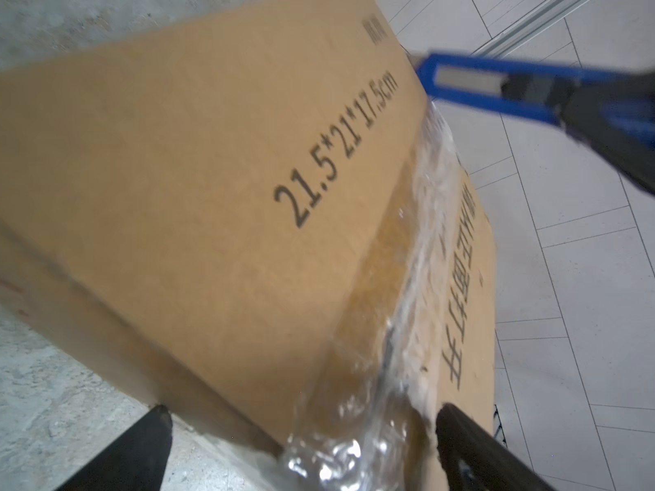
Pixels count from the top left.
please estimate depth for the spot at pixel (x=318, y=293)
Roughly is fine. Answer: Around 0.08 m.
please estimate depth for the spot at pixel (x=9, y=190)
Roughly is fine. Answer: Around 0.04 m.
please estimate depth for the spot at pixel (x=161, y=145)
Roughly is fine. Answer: Around 0.06 m.
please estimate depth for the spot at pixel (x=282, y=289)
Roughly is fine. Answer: Around 0.07 m.
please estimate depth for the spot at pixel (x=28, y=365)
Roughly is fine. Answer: Around 0.15 m.
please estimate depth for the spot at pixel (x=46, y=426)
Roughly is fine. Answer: Around 0.14 m.
